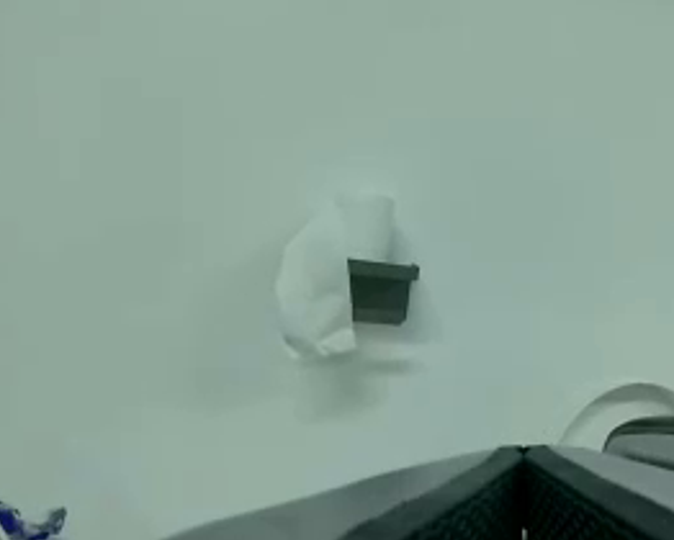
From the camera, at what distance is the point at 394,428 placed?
0.651 meters

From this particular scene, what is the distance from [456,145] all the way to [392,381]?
412 millimetres

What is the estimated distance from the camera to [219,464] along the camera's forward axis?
66.8 centimetres

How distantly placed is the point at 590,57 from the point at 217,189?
0.707 metres

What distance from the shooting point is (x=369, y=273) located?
1.785 ft

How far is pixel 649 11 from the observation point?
55.0cm

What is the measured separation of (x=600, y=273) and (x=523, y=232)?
7.27 inches

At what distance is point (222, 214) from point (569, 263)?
59.2cm

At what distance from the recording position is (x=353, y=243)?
547 millimetres

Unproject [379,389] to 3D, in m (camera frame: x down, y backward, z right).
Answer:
(0.199, -0.648, 0.062)

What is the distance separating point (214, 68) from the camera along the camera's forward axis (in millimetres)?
625

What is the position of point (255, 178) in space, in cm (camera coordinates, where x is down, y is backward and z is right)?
(-13.8, -63.4, -12.8)

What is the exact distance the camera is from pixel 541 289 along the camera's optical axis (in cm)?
61.7

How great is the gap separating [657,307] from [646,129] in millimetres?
385

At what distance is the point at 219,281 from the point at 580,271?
61.6 cm

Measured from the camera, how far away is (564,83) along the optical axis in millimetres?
584

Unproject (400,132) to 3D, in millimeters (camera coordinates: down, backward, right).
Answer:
(-223, -615, 91)

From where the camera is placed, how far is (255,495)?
0.669 meters
